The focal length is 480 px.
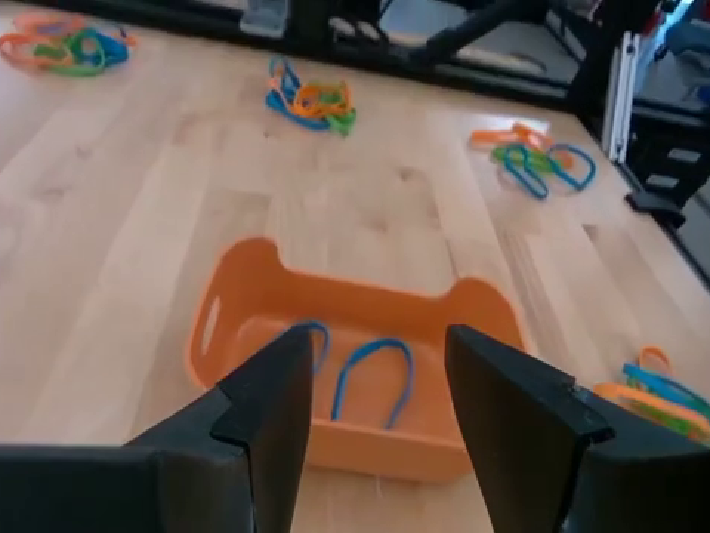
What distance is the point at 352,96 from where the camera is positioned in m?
0.531

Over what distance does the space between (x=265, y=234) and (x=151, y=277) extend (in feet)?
0.278

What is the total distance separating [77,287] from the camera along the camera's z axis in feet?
0.887

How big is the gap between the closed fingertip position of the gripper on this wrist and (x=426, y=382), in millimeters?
175

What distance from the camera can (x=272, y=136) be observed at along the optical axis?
0.434m

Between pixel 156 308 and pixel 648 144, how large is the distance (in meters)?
0.671

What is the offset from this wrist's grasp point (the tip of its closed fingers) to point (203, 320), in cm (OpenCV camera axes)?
(-7.4, 0.4, 10.2)

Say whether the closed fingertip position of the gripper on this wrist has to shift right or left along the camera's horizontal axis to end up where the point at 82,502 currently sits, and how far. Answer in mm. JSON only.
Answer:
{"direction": "left", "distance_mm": 26}

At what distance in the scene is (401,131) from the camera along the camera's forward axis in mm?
498

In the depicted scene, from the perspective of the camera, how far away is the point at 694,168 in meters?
0.684

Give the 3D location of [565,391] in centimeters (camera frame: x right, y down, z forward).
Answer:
(3.2, 1.9, 7.4)

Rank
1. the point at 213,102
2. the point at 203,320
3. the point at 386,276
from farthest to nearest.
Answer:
the point at 213,102
the point at 386,276
the point at 203,320

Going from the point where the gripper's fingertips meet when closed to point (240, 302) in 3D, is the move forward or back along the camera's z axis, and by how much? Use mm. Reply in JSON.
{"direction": "forward", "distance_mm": 151}

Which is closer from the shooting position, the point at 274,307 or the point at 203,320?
the point at 203,320

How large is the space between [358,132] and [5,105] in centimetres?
30.5

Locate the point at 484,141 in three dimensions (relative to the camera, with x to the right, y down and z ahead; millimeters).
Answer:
(138, -134, 521)

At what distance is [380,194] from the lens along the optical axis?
40.7cm

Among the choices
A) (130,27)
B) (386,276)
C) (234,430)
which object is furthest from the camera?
(130,27)

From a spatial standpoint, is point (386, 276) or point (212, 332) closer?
point (212, 332)

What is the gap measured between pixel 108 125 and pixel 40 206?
0.115 metres

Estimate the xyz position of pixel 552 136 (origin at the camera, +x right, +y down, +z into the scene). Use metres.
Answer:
(0.232, -0.153, 0.573)

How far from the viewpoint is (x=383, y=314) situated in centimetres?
28.1

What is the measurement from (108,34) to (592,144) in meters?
0.550

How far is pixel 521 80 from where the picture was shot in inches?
25.16

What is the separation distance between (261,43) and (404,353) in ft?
1.457

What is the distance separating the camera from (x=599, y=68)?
598mm
